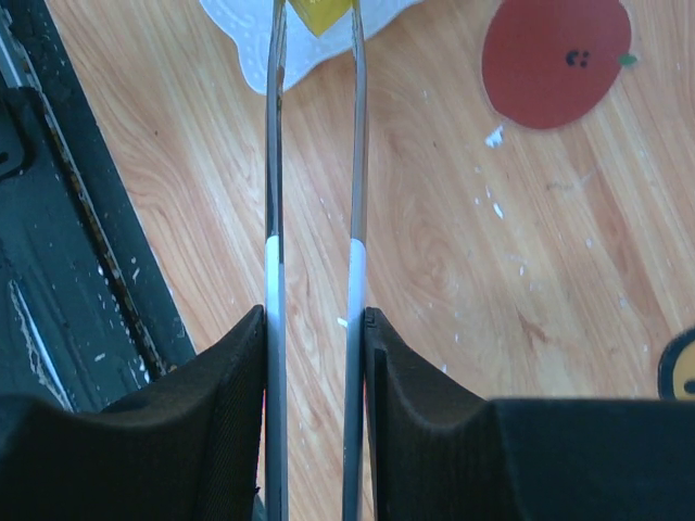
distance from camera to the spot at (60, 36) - 11.8 in
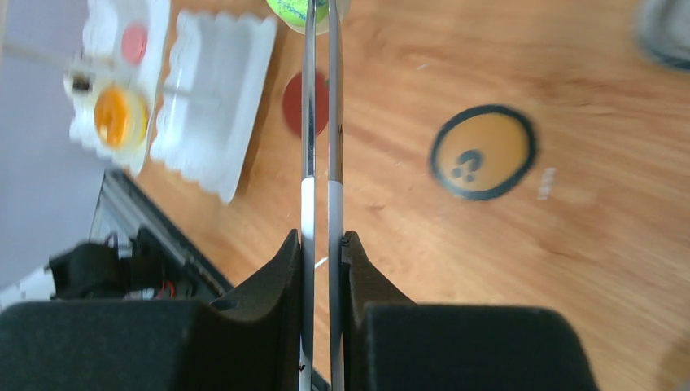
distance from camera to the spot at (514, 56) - 11.6 in
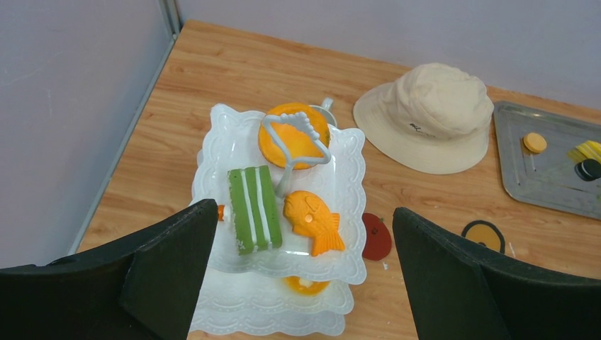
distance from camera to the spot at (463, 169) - 24.4 in
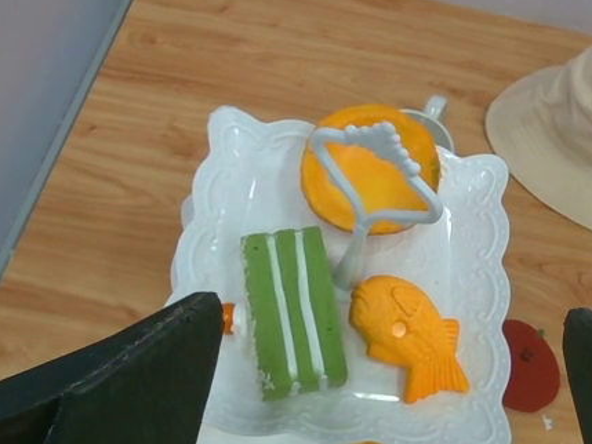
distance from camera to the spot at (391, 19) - 27.2 in
